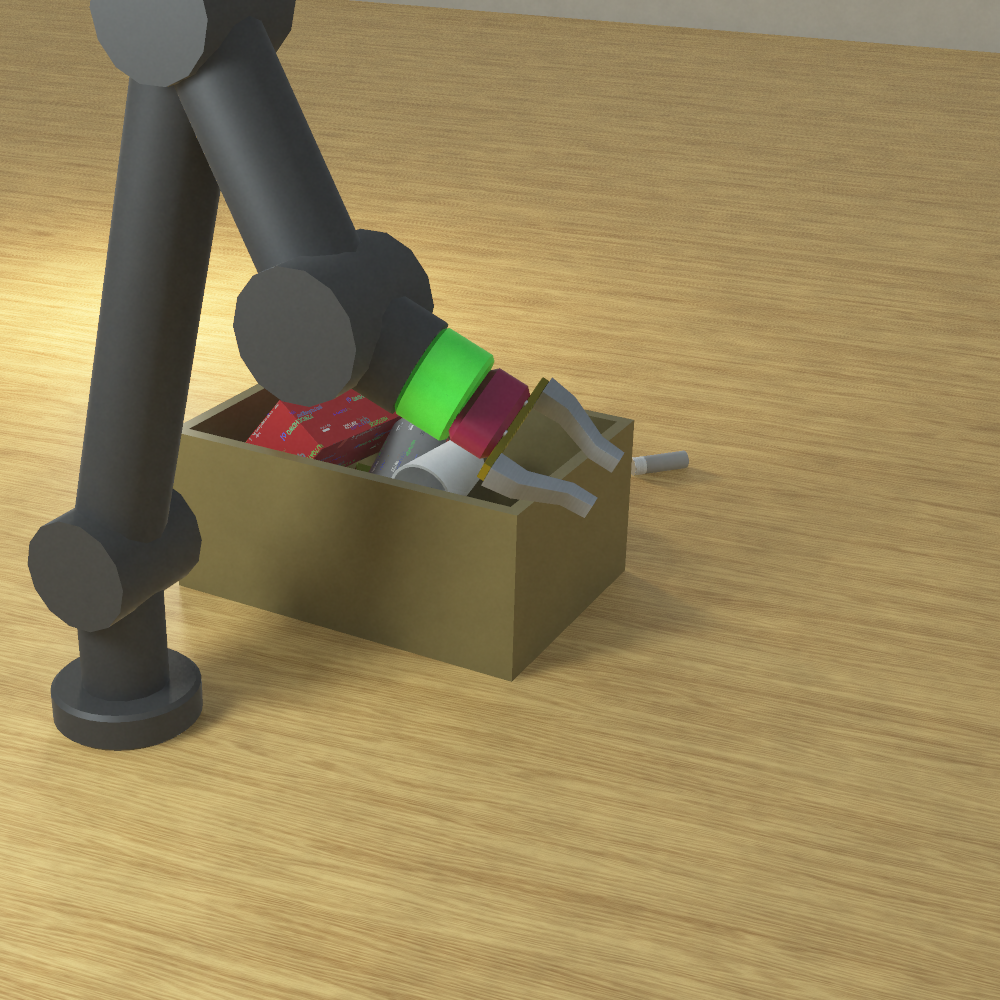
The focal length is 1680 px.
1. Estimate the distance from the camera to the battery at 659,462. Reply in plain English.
It's roughly 1.99 m from the lens.
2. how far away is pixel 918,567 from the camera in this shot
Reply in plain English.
Approximately 1.79 m.
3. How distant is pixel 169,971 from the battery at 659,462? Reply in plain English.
They're about 0.98 m apart.
